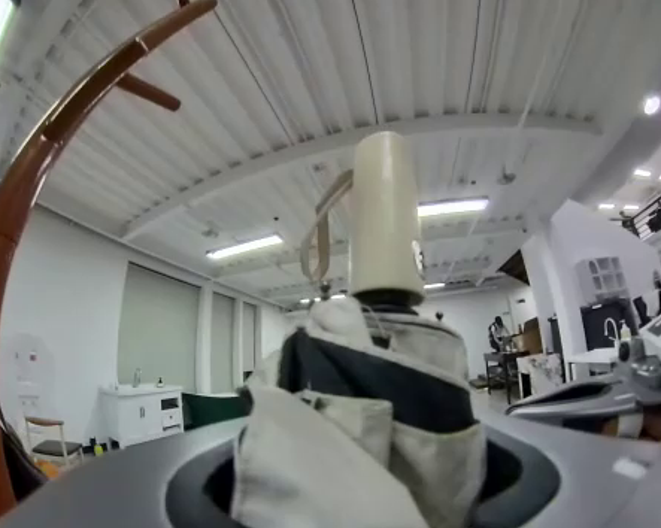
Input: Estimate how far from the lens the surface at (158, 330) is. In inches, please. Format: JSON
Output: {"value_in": 113.4}
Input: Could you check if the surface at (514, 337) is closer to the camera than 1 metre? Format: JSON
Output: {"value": false}
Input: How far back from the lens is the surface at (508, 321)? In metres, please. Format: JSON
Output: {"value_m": 4.092}
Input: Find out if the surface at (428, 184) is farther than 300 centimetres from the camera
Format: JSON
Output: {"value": false}
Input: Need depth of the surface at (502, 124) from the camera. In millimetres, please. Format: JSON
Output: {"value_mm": 1320}
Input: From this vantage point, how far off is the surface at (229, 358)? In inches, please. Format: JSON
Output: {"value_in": 158.9}
